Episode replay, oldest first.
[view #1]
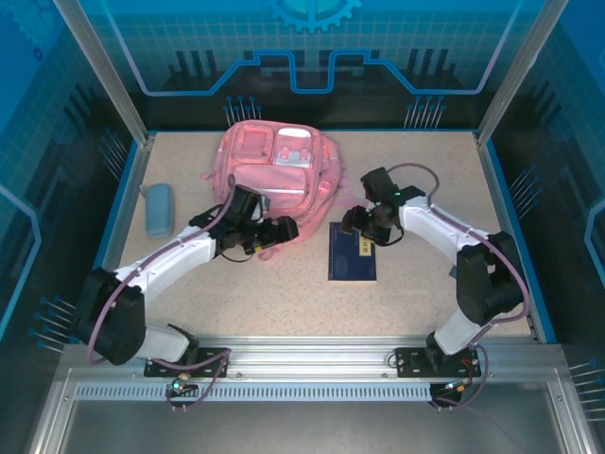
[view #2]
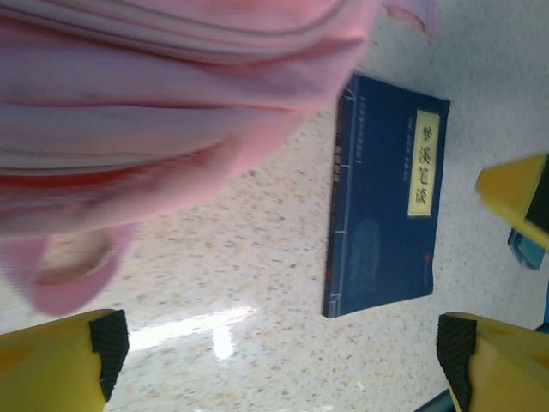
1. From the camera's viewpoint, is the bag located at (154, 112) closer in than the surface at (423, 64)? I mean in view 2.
yes
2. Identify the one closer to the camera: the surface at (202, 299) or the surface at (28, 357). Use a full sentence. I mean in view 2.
Between the surface at (28, 357) and the surface at (202, 299), the nearer to the camera turns out to be the surface at (28, 357).
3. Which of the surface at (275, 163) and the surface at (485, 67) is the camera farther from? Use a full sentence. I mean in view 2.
Of the surface at (275, 163) and the surface at (485, 67), the more remote from the camera is the surface at (485, 67).
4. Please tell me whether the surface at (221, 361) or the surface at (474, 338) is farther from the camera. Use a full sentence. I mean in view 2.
Between the surface at (221, 361) and the surface at (474, 338), the object deeper in the scene is the surface at (221, 361).
